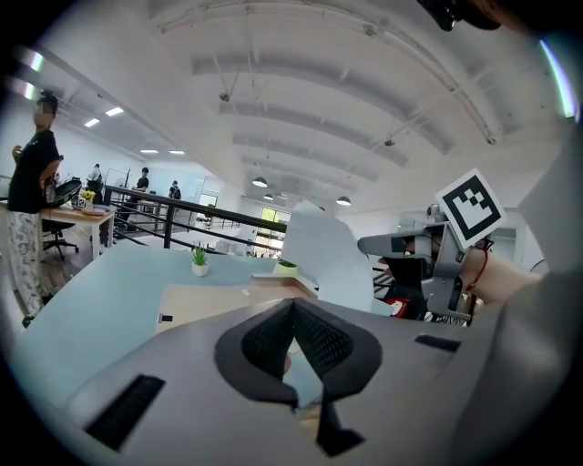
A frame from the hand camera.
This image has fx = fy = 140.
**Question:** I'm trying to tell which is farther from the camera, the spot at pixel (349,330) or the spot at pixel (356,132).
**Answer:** The spot at pixel (356,132)

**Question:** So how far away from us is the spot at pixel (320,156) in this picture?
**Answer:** 14.3 ft

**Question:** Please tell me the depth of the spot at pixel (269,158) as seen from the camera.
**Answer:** 16.5 ft

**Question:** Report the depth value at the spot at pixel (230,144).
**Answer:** 14.0 ft

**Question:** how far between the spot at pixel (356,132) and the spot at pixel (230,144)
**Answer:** 13.7 ft

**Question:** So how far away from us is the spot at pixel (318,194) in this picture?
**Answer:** 22.7 ft

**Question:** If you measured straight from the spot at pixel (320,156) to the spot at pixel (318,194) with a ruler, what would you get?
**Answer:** 8.8 ft

